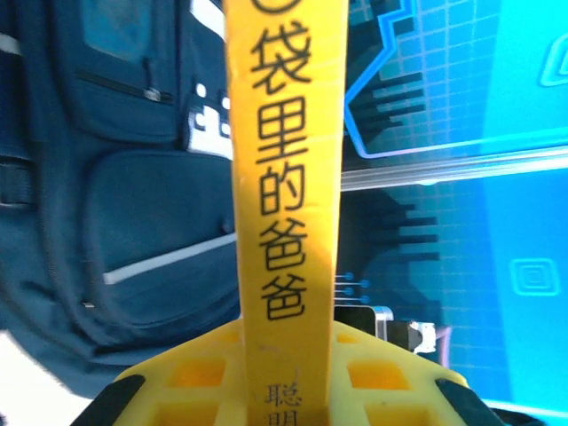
Find the difference in distance from the camera, the metal frame bar near x=444, y=170 versus the glossy blue wall near x=497, y=89. Tell me briefly.
Answer:
Estimated 22.9 cm.
I'd like the distance from the camera to pixel x=10, y=319. Tell me briefly.
Answer:
Roughly 24.5 cm from the viewpoint.
Estimate the camera's range to pixel x=138, y=185. Tell me briefly.
Answer:
I'd estimate 30.7 cm.
Which is the more faraway one, pixel x=511, y=368 or pixel x=154, y=52? Tell me briefly.
Answer:
That's pixel x=511, y=368.
Which lies at a shorter distance from the camera: pixel x=14, y=286 or pixel x=105, y=116? Tell me briefly.
Answer:
Pixel x=14, y=286 is closer.
how far away is pixel x=27, y=270 from the camera in this shot
Tell me briefly.
Answer:
The camera is 24.7 cm from pixel x=27, y=270.
